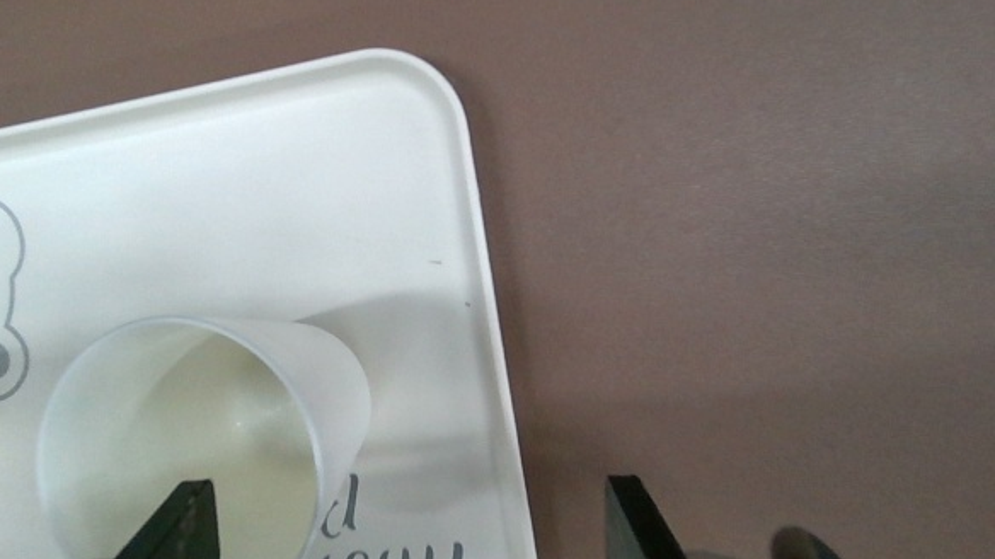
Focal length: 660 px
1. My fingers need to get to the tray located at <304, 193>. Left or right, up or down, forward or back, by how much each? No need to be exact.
44mm left, 70mm up and 89mm forward
